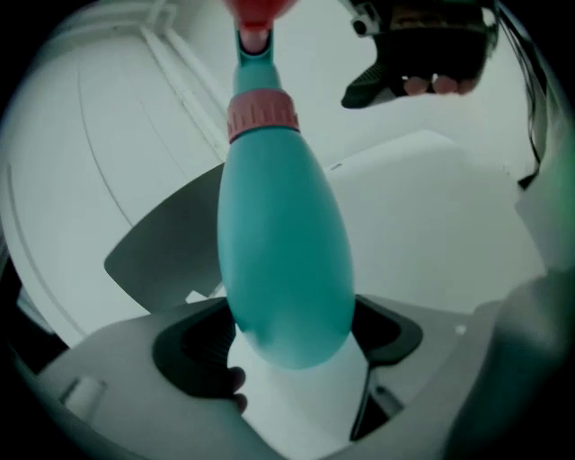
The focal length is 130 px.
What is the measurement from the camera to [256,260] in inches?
1.87

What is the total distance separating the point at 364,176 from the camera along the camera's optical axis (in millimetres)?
354

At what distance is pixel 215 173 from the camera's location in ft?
1.072

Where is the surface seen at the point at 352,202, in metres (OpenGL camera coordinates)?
(0.139, 0.058, -0.279)

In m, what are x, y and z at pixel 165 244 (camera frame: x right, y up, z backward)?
(-0.271, -0.035, -0.236)

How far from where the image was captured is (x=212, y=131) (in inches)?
20.14

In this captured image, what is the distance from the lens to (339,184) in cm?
41.4

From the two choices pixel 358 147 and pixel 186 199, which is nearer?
pixel 186 199

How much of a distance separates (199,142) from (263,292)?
2.644 feet

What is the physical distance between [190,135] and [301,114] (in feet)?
1.979

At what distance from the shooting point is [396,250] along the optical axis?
0.137 metres

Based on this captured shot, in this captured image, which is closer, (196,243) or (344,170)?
(196,243)

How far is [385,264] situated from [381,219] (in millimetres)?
88

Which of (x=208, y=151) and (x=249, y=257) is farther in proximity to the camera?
(x=208, y=151)

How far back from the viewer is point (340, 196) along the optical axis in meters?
0.341

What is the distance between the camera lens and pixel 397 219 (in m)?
0.170

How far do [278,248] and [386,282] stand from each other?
135 millimetres

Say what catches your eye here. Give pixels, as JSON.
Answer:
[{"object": "pink collar", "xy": [263, 116]}]
